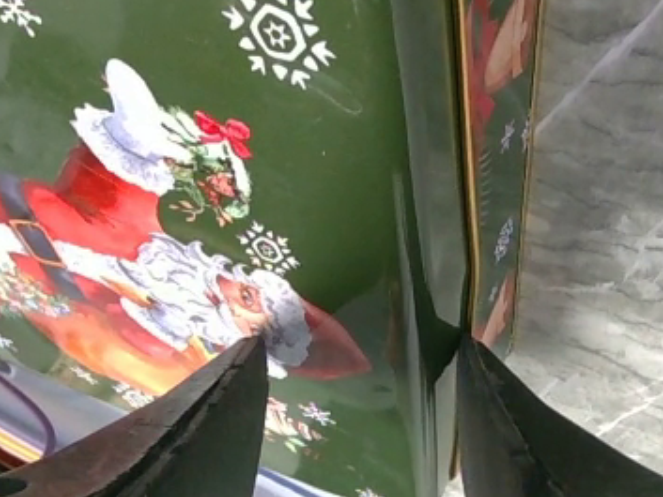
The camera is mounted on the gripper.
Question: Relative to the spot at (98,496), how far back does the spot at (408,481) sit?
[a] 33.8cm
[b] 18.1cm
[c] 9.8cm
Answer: [c] 9.8cm

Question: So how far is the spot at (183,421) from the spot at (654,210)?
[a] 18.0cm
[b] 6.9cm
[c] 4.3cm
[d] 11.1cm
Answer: [d] 11.1cm

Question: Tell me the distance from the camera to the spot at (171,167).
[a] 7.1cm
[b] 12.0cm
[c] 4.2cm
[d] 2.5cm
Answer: [b] 12.0cm

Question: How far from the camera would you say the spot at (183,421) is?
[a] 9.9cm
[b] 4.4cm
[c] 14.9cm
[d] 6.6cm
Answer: [a] 9.9cm

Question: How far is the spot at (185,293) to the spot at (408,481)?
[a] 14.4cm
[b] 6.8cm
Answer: [b] 6.8cm

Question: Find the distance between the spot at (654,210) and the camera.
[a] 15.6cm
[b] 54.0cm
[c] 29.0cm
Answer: [a] 15.6cm

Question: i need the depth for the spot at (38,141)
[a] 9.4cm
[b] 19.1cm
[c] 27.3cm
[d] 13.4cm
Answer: [d] 13.4cm

